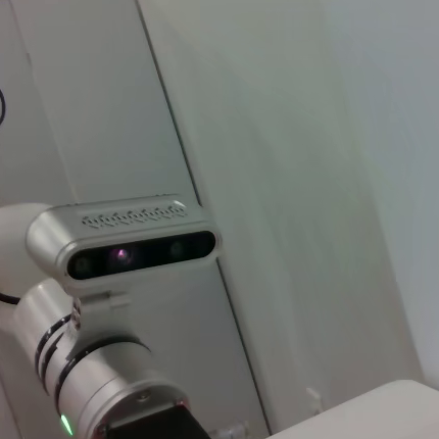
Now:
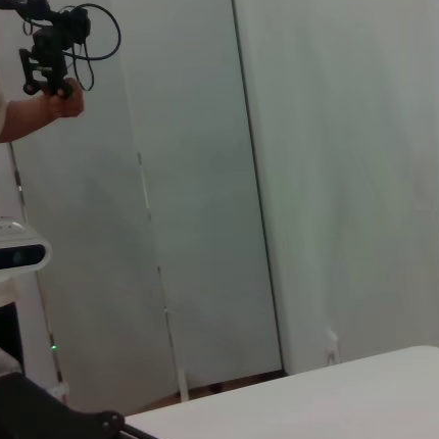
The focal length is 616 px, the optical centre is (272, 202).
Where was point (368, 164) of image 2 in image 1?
[315, 216]
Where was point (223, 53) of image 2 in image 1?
[161, 135]
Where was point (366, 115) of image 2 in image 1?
[304, 171]
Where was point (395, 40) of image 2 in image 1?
[317, 97]
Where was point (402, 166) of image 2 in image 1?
[347, 212]
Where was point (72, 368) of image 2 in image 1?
out of view
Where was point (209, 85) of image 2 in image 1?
[153, 167]
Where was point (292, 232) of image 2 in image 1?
[256, 296]
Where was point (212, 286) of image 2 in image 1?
[187, 366]
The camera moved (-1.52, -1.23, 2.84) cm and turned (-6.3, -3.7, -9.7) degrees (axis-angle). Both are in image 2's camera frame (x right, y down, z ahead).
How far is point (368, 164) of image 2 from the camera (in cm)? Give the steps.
In image 1: (315, 216)
Lens distortion: small
Without the rotation = (315, 216) rotated by (6.3, 3.7, 9.7) degrees = (358, 159)
Shift in x = 358 - 368 = -10 px
Pixels from centre = 358 - 272 = 86 px
Depth = (focal length × move right - pixels from centre × move ahead) / shift = (616 × (-1.52) - 86 × 2.84) / (-10) = (-936.32 - 244.24) / (-10) = -1180.56 / (-10) = 118.1 cm
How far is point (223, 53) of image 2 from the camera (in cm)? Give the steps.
In image 1: (161, 135)
Lens distortion: small
Without the rotation = (161, 135) rotated by (6.3, 3.7, 9.7) degrees = (218, 52)
Shift in x = 218 - 223 = -5 px, too small to triangulate
Depth ≈ 173.6 cm
